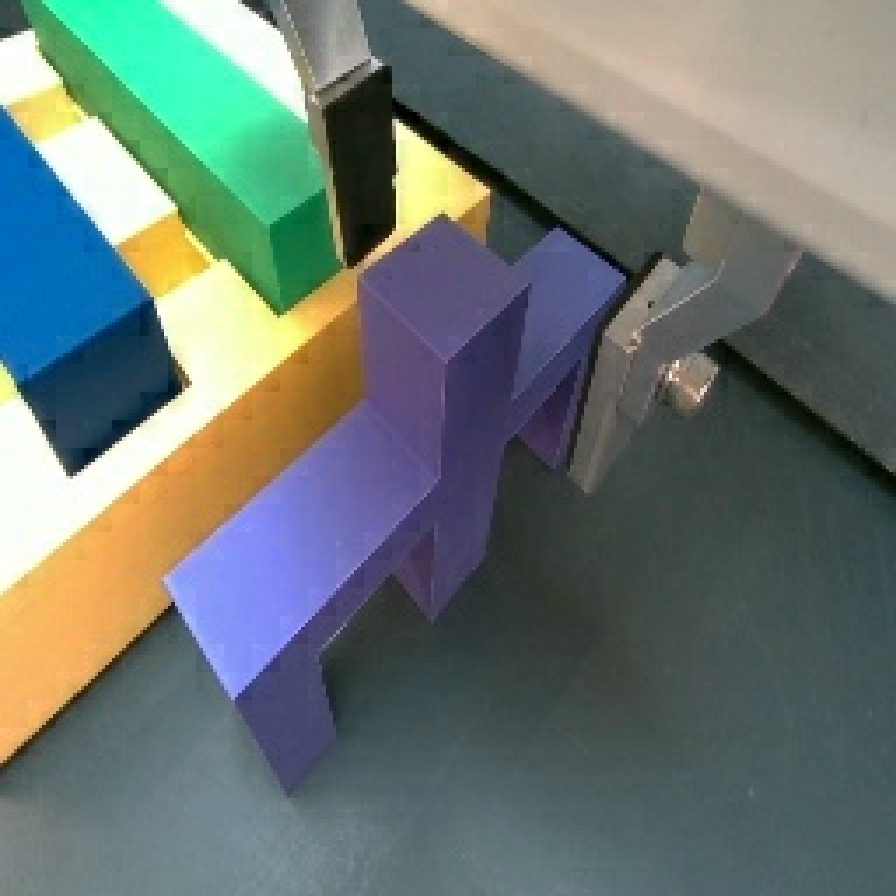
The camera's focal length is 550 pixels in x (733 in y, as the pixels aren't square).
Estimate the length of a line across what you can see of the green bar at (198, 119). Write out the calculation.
Actual size ~ 5.1 cm
Opposite edges: (146, 166), (246, 78)
Size in the image = sqrt((246 - 146)**2 + (166 - 78)**2) = 133 px
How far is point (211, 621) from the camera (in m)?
0.123
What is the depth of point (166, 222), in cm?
21.3
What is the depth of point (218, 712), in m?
0.179
